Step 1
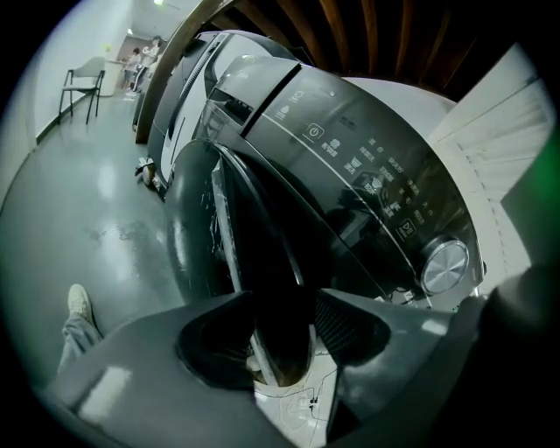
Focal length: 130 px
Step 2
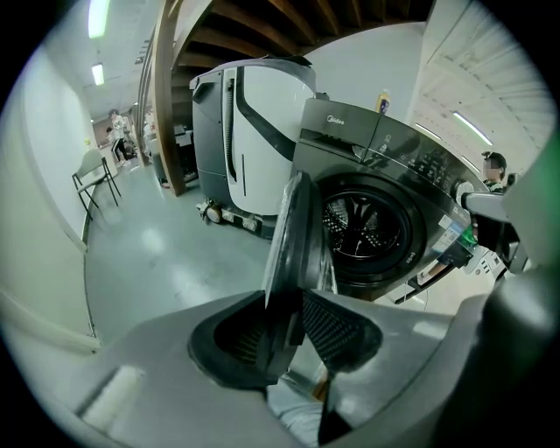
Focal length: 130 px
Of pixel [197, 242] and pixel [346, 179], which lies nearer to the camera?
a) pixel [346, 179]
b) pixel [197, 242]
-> a
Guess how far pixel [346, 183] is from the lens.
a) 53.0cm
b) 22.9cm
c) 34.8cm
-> c
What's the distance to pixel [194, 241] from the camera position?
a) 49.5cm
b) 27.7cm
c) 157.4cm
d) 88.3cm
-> d
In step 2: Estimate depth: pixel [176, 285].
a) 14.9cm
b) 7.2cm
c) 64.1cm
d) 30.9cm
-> c
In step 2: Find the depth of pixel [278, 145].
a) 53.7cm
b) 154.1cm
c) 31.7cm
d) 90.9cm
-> a
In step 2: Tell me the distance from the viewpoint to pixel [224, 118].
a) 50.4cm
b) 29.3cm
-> a
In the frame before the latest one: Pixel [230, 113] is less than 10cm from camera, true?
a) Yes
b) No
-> b
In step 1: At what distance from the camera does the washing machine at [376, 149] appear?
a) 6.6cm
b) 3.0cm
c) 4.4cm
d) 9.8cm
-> d
